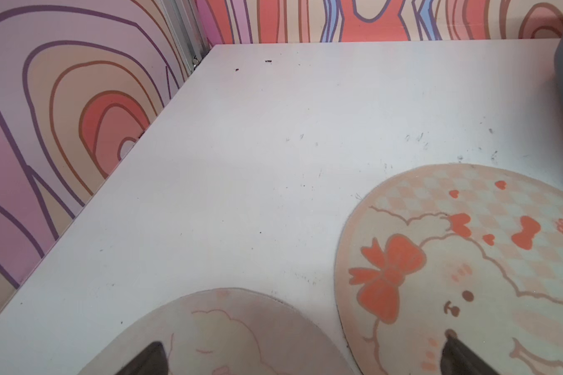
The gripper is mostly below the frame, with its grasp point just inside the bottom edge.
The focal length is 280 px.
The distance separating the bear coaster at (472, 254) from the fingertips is 0.134 metres.
